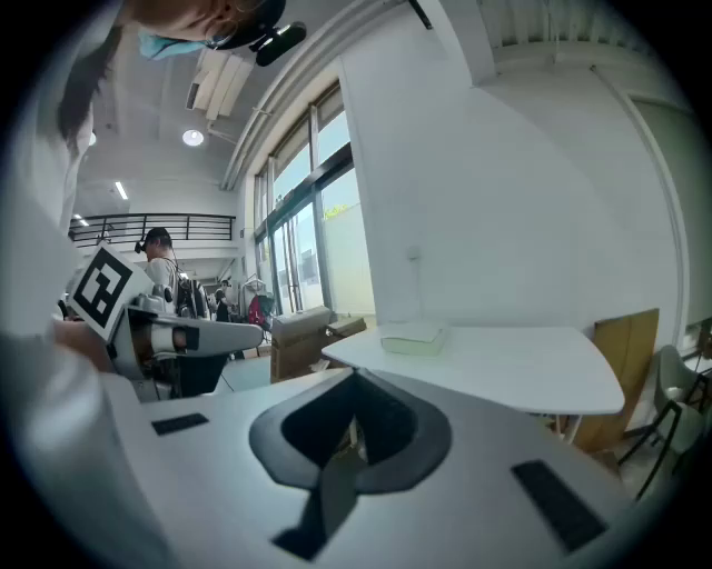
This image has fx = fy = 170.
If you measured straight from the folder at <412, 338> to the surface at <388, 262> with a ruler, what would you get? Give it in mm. 689mm
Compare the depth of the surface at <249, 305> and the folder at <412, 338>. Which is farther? the surface at <249, 305>
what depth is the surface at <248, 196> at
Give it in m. 3.974m
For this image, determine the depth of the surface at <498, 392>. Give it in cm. 30.7cm
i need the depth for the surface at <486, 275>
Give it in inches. 32.3in
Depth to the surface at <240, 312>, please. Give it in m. 2.876m
